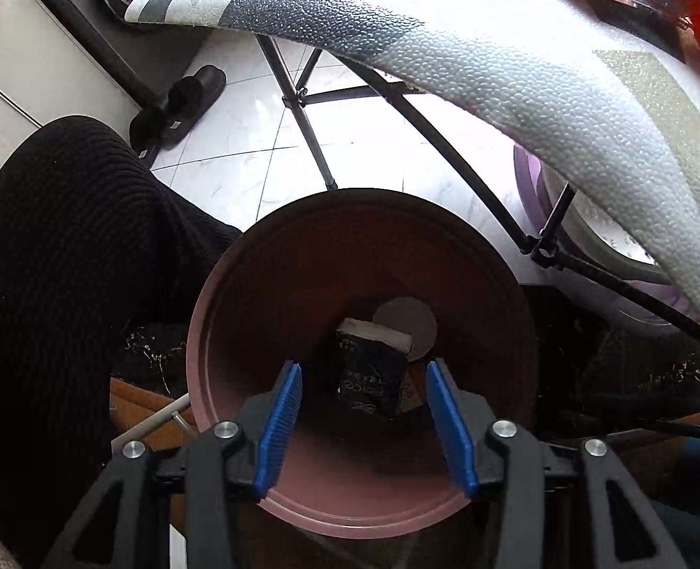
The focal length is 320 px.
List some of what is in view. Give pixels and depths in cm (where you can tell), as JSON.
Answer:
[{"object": "brown bin", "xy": [219, 321], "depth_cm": 24.6}, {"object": "pale round disc", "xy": [414, 328]}, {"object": "packet", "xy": [372, 373]}]

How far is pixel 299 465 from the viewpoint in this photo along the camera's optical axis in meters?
0.243

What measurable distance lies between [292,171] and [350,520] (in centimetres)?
64.8

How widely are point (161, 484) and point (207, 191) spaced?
76.1cm

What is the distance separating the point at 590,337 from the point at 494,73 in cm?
61.4

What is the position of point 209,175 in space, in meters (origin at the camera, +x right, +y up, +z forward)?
(-0.352, 0.272, 0.716)

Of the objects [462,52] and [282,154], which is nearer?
[462,52]

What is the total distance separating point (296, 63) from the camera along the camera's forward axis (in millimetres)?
769

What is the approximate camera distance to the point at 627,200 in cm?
6.3

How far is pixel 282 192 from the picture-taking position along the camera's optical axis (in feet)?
2.157

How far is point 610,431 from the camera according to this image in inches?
16.88

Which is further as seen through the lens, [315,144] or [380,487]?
[315,144]

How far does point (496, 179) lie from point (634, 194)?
0.566m

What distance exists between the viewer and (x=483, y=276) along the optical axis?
223 millimetres

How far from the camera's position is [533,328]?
0.194 meters

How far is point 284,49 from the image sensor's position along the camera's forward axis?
0.798 metres

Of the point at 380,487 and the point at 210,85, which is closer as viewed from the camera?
the point at 380,487

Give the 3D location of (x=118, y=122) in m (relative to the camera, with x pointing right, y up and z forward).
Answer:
(-0.739, 0.511, 0.723)
